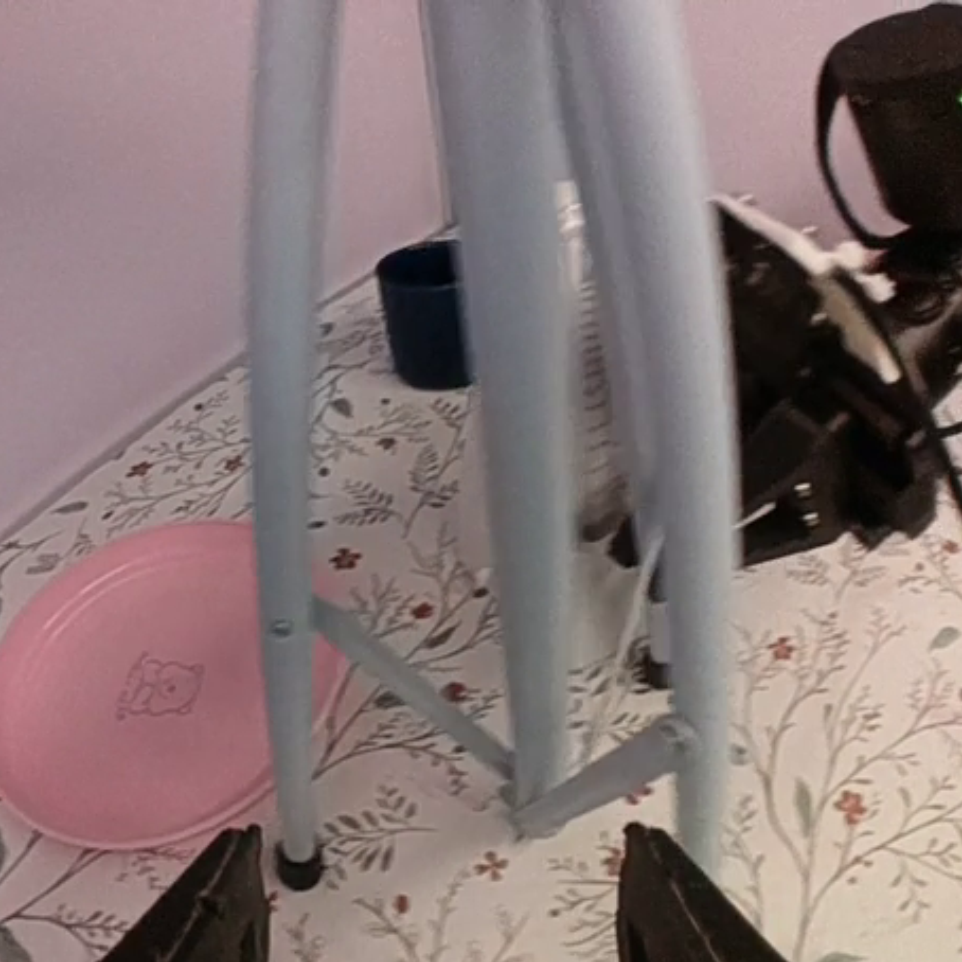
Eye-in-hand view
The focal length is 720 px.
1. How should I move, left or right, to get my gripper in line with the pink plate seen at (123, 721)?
Left.
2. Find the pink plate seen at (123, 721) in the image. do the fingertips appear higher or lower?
Lower.
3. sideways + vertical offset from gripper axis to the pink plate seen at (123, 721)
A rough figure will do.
6 inches to the left; 6 inches down.
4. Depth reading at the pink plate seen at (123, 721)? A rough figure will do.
13 inches.
